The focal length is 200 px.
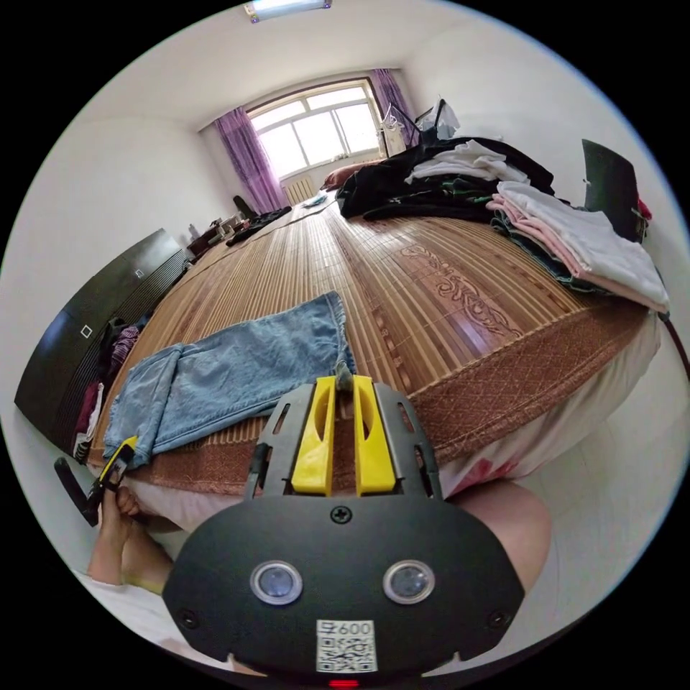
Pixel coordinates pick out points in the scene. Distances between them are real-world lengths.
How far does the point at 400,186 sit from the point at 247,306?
20.06 inches

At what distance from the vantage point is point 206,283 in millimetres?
669

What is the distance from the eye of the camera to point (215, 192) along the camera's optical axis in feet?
6.801

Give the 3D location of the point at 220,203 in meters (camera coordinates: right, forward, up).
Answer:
(-1.879, 2.202, 2.308)

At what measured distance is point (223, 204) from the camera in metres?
2.268

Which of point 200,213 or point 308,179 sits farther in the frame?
point 308,179

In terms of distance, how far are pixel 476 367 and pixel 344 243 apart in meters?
0.391

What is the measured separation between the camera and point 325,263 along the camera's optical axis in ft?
1.275

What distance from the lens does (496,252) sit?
0.231 meters

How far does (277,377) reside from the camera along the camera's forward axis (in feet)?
0.784

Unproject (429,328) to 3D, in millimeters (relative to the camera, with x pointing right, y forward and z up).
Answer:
(85, 195, 28)

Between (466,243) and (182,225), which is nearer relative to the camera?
(466,243)

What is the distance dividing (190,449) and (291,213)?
1332mm

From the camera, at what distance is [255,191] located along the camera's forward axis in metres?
2.503

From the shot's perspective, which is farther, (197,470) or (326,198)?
(326,198)

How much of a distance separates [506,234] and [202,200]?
3.250 metres

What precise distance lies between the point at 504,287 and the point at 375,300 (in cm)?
16.1

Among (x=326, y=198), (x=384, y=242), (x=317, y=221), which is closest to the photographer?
(x=384, y=242)

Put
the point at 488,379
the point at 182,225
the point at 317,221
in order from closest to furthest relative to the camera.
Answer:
the point at 488,379 < the point at 317,221 < the point at 182,225

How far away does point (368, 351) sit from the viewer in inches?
8.31

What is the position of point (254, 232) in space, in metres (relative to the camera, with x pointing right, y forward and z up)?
(-0.542, 1.013, 0.738)

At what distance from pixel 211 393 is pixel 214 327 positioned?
8.20 inches

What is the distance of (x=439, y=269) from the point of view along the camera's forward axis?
24.3 cm
